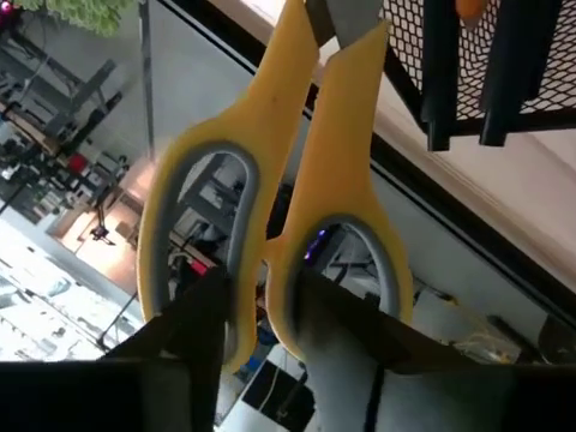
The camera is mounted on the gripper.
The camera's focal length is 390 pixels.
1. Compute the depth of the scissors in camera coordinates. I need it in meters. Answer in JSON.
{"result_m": 0.091}
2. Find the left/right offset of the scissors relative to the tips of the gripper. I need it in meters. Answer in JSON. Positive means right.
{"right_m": -0.006}
